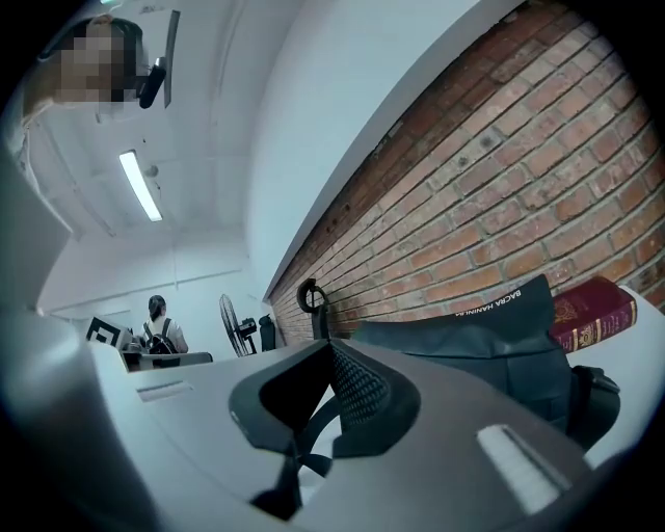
The depth of the spot at pixel (x=443, y=149) is thirty-three centimetres.
The picture puts the spot at pixel (x=185, y=247) at a depth of two hundred twenty-eight centimetres.
Seen from the camera, of the spot at pixel (x=268, y=147) and the spot at pixel (x=414, y=238) the further one is the spot at pixel (x=268, y=147).
